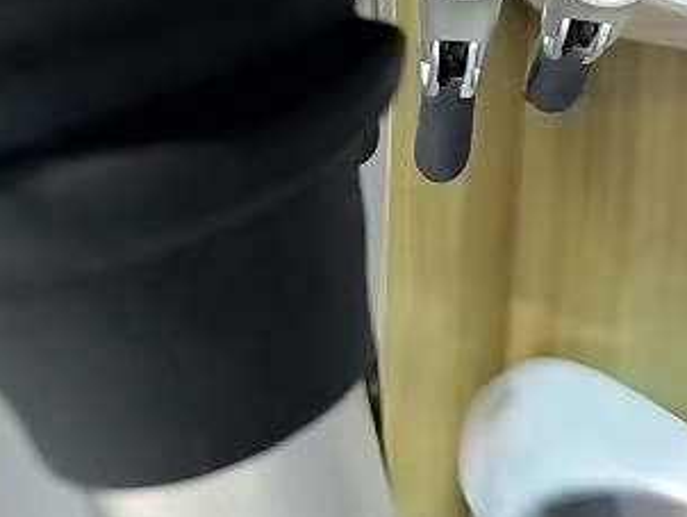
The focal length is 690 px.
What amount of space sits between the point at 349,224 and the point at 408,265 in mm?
264

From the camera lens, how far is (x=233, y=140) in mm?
47

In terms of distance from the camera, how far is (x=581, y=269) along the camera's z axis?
29.7cm

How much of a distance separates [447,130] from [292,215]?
0.116 meters

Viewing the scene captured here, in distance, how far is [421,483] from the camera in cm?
34.5

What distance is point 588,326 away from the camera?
11.58 inches

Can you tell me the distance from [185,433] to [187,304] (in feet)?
0.036

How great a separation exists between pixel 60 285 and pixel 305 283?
0.057ft

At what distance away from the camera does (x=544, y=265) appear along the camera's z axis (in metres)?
0.320

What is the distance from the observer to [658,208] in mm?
252

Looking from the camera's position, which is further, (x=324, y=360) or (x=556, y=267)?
(x=556, y=267)

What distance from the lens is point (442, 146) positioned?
16.6cm

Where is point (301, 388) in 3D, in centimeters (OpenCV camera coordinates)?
(-0.3, 1.0, 5.6)

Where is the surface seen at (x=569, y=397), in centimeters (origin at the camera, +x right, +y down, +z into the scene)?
(9.3, 5.7, 27.9)

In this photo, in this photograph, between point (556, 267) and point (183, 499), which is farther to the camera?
point (556, 267)

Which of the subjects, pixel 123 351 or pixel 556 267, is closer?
pixel 123 351

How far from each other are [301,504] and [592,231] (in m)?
0.256

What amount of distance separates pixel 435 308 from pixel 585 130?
0.109 m

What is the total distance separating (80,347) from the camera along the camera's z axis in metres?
0.050

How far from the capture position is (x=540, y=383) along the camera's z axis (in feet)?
0.975

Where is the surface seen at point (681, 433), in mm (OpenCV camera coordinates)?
(121, 63, 242)
